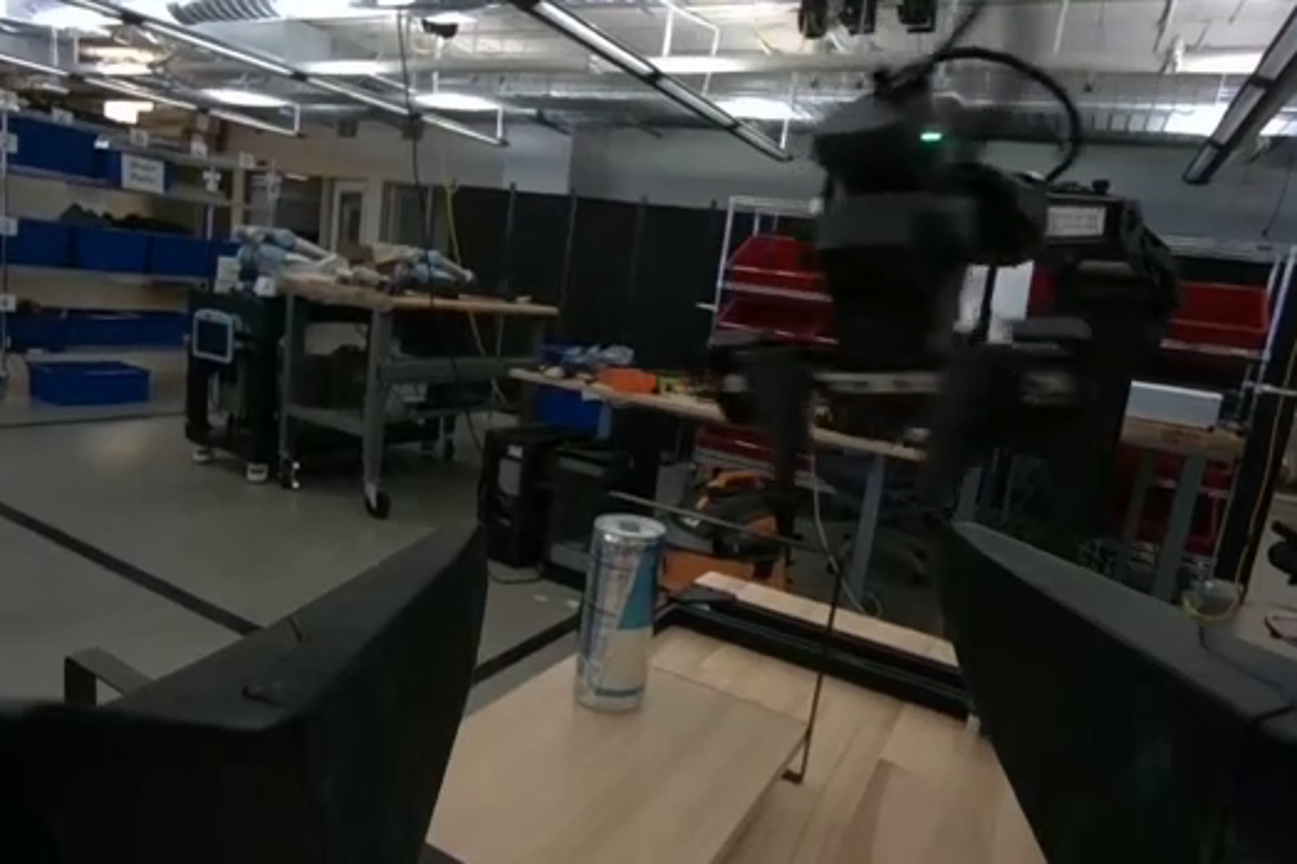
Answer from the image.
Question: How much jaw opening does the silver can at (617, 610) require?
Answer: around 52 mm

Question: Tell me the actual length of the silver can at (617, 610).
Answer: around 144 mm

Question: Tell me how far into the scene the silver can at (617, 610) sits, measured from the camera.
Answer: around 571 mm

